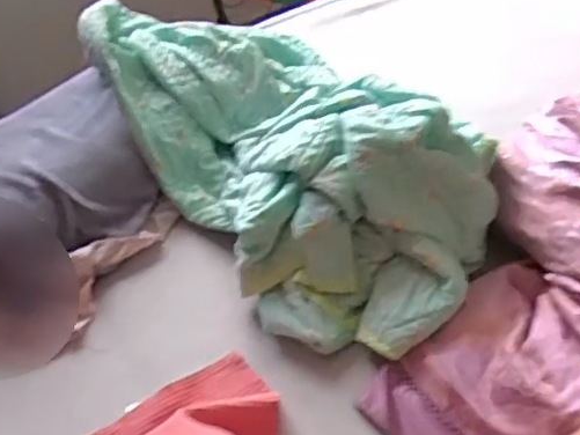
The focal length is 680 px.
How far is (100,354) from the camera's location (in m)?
0.82

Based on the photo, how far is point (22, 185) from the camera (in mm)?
905

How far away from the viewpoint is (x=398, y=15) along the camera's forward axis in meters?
1.49

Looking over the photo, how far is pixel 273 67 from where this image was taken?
3.595ft

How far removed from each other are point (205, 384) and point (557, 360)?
37.6 cm

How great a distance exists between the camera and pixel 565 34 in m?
1.79

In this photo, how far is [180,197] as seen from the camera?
0.98m

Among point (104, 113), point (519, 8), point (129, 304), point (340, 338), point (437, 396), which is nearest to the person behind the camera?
point (437, 396)

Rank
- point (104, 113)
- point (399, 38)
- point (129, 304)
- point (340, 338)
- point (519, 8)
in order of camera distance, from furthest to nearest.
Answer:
point (519, 8) → point (399, 38) → point (104, 113) → point (129, 304) → point (340, 338)

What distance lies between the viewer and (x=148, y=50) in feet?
3.55

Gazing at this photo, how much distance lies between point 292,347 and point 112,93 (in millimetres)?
490

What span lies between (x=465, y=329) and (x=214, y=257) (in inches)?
13.91

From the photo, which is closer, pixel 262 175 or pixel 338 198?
pixel 338 198

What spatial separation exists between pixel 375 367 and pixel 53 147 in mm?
550

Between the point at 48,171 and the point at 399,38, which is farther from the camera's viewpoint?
the point at 399,38

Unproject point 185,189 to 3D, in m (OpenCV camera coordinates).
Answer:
(-0.152, -0.041, 0.986)

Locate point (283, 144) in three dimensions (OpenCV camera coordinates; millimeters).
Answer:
(-9, -97, 894)

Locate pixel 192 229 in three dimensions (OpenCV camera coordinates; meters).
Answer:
(-0.138, 0.017, 0.960)

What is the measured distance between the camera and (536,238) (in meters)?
0.78

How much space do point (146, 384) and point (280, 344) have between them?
0.531 ft

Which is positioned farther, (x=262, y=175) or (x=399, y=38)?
(x=399, y=38)

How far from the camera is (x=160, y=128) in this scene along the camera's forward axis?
3.318 ft

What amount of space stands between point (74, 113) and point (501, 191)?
0.64 m
